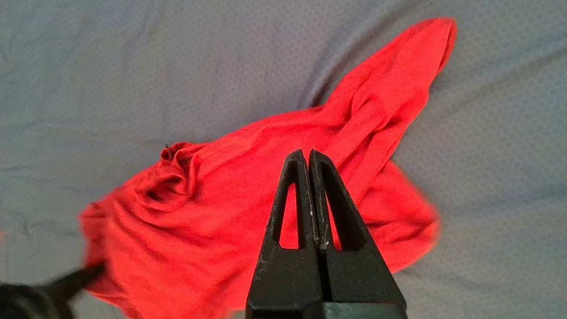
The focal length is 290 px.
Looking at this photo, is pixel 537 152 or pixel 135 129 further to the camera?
pixel 135 129

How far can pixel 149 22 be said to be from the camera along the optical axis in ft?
1.177

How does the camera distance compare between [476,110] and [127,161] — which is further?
[127,161]

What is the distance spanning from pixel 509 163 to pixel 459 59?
0.107m

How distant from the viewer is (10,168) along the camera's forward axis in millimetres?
438

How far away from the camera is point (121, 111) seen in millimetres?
382

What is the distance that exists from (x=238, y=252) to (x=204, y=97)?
187mm

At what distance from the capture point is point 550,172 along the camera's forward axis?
25.4 cm

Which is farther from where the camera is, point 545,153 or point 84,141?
point 84,141

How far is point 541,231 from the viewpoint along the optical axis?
0.831ft

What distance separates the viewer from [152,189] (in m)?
0.336

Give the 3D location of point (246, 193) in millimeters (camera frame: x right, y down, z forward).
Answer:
(-40, 37, 312)

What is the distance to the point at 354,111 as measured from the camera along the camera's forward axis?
0.270 metres

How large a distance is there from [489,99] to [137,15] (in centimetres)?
40.6

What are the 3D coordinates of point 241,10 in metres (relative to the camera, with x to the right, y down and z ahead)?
(-0.048, -0.166, 0.322)

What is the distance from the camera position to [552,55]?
0.242 metres

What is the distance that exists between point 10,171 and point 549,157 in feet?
2.225

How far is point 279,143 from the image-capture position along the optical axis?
0.304 m

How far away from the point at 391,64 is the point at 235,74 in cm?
17.3

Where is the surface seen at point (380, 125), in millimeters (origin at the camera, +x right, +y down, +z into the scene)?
(88, -31, 264)

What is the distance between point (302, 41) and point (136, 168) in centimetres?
26.9
